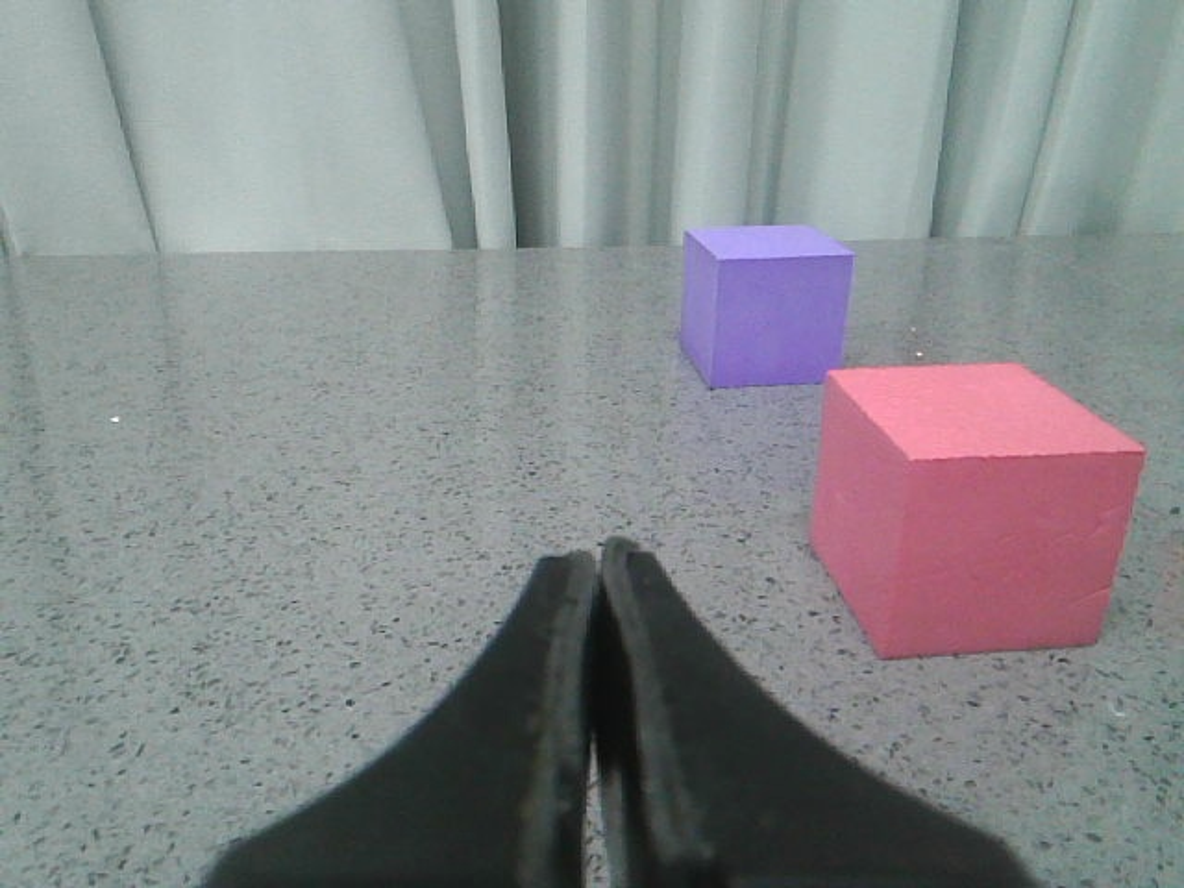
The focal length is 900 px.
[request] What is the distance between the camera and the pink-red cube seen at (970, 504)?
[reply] approx. 222 millimeters
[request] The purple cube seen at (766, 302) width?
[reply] approx. 80 millimeters
